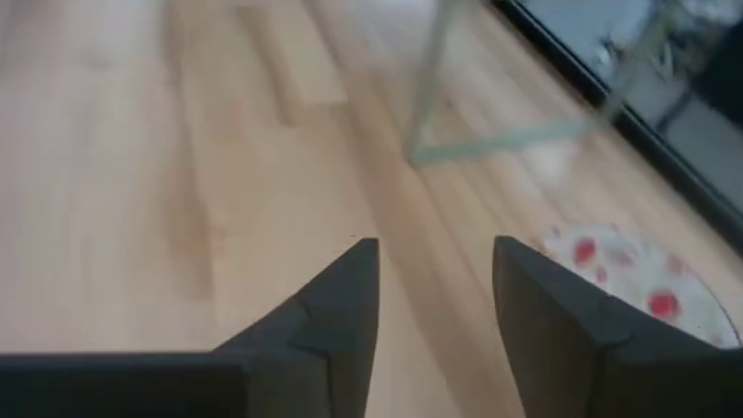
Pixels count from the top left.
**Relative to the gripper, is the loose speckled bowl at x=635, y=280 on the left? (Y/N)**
N

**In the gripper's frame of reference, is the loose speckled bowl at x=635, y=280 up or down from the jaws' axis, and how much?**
105mm down

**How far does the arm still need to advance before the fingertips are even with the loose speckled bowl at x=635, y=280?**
around 153mm

